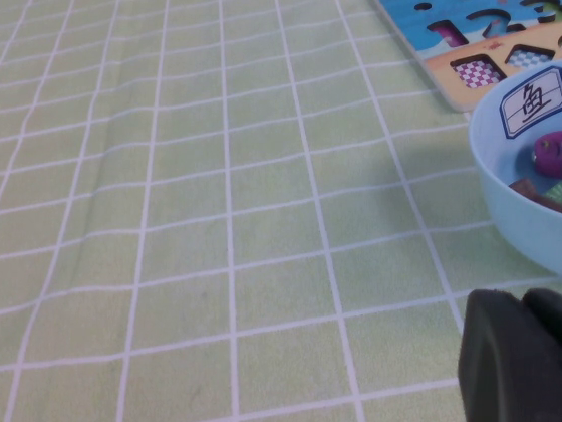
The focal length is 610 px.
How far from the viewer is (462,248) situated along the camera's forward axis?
29.0cm

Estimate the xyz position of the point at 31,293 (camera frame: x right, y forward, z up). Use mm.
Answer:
(-128, 316, -42)

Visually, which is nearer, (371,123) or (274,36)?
(371,123)

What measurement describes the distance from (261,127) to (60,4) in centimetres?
32.1

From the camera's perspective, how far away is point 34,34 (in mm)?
558

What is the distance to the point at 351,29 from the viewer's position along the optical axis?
0.467 m

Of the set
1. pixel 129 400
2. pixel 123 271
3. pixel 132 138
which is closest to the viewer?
pixel 129 400

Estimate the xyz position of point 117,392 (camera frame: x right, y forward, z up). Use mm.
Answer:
(-70, 264, -77)

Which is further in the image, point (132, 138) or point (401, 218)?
point (132, 138)

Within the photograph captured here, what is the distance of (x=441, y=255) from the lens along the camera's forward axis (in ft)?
0.947

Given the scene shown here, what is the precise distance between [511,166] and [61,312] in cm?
23.9

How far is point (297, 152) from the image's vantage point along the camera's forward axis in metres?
0.368

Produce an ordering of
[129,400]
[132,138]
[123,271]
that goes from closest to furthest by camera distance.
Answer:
[129,400], [123,271], [132,138]

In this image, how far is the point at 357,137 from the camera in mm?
368

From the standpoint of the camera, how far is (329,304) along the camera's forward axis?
0.279m

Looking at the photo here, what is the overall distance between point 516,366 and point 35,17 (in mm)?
609

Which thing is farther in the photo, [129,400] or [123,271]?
[123,271]

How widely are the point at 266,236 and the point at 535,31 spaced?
0.239 metres

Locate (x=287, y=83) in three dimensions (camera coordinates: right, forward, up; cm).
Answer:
(0.5, 42.7, 8.9)

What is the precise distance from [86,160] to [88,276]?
109mm

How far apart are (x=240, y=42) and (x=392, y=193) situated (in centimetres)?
22.2

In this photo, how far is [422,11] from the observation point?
458 mm

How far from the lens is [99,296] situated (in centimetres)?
30.6
